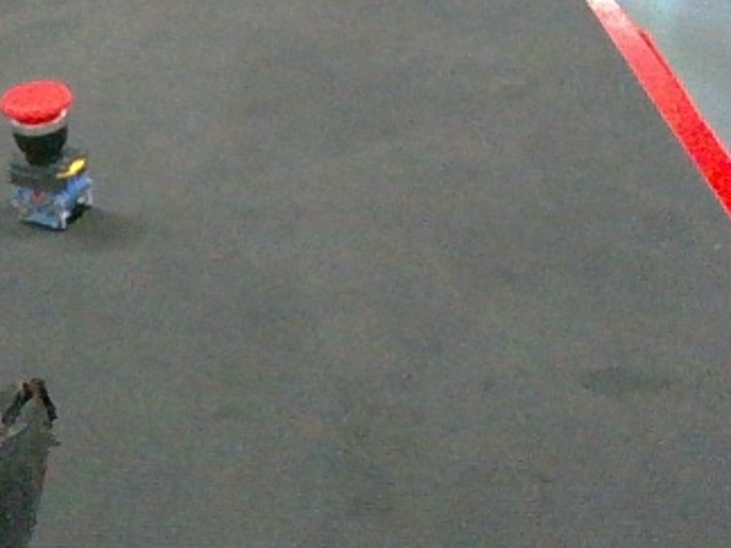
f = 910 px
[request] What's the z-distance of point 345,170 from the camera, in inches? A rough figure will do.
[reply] Around 24in
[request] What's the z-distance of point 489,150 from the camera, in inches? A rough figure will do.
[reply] Around 25in
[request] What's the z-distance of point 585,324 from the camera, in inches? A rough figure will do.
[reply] Around 19in
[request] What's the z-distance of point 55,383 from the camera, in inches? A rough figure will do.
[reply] Around 17in
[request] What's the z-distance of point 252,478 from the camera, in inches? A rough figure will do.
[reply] Around 15in
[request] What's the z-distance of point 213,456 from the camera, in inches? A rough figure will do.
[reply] Around 15in
